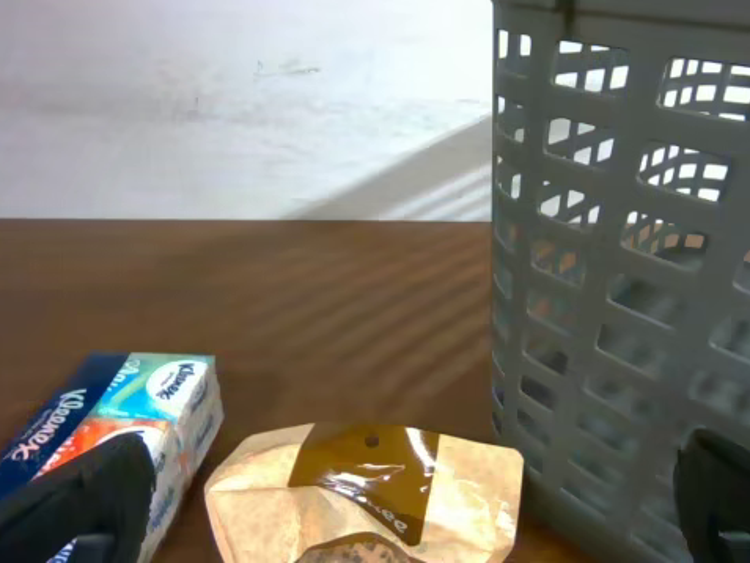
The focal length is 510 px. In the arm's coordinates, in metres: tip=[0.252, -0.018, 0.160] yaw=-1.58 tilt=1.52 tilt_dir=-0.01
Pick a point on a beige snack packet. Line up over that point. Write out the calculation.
Beige snack packet: at (329, 491)
Going straight down, the gripper lands: below the image
Error right in the image ≈ -0.036 m
Error up in the image ≈ 0.088 m
Image right, in the arm's axes = (cos(yaw), sin(yaw)) = (cos(-1.58), sin(-1.58)) = (-0.009, -1.000)
Image up, in the arm's axes = (-sin(yaw), cos(yaw)) = (1.000, -0.009)
Move = error right · image right + error up · image up = -0.036 · (-0.009, -1.000) + 0.088 · (1.000, -0.009) = (0.088, 0.035) m
New position = tip + move = (0.252, -0.018) + (0.088, 0.035) = (0.340, 0.017) m
Length of the move = √(0.088² + 0.035²) = 0.095 m
Lined up already (within 0.02 m)? 0.095 ≥ 0.02, so no
